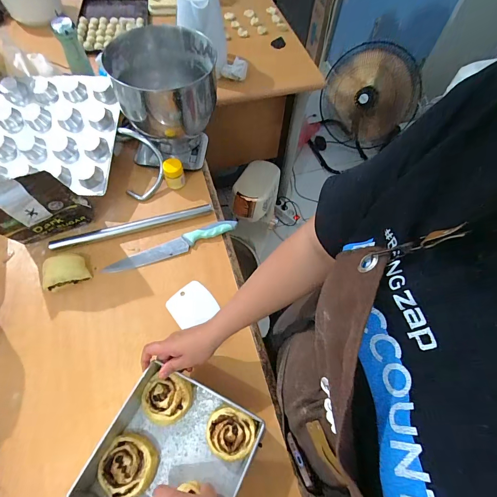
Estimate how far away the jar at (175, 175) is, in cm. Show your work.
Opposite edges: (170, 158), (176, 189)
Real size ≈ 7.7 cm
Size in the image = √((176 − 170)² + (189 − 158)²) = 32 px
Focal length ≈ 310 px
Depth = focal length × real size ÷ size in the image = 310 × 7.7 ÷ 32 = 74.6 cm
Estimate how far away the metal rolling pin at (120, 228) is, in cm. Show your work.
Opposite edges: (48, 247), (212, 208)
Real size ≈ 37.6 cm
Size in the image = √((212 − 48)² + (247 − 208)²) = 169 px
Depth = focal length × real size ÷ size in the image = 310 × 37.6 ÷ 169 = 69.0 cm
